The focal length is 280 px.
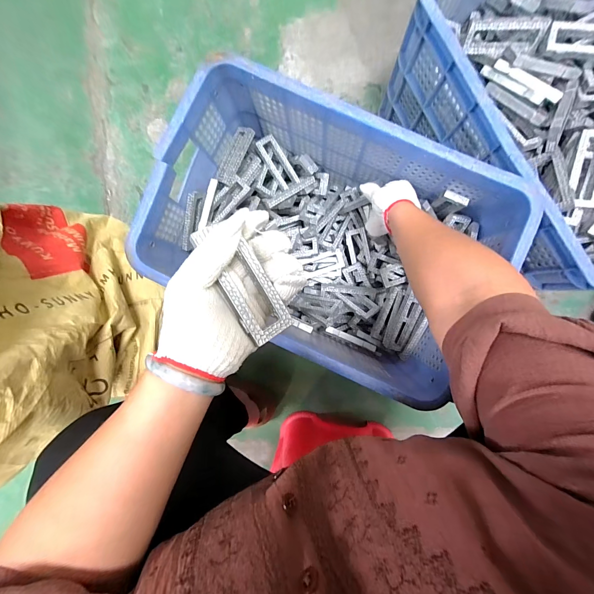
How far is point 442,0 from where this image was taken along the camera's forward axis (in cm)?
43.9

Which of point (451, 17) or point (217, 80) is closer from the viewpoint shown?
point (217, 80)

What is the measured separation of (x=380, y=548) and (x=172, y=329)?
193 millimetres

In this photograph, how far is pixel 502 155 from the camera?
0.40 meters

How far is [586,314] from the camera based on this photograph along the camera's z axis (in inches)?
25.60

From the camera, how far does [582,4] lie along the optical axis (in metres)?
0.44

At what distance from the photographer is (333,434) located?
0.65 m

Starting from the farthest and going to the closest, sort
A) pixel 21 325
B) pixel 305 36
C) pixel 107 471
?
pixel 305 36 > pixel 21 325 > pixel 107 471

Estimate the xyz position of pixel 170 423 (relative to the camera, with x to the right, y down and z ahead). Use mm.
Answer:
(-95, 95, 213)

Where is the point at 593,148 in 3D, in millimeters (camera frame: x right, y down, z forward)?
(433, -217, 414)

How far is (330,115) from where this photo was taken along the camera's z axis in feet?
1.37

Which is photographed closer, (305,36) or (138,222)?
(138,222)

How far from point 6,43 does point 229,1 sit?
1.965 feet

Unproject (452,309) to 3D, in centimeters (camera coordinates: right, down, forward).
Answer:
(14.9, 1.2, 27.2)

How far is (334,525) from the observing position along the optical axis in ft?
0.61

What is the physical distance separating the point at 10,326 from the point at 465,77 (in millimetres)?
653

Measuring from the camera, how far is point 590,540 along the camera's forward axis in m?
0.12

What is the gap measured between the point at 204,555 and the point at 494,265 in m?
0.32

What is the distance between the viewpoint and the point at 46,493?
0.20 meters

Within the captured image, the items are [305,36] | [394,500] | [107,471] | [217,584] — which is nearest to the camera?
[217,584]

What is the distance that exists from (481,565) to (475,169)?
16.83 inches

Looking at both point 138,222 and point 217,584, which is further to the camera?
point 138,222

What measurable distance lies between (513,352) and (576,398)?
0.144 ft
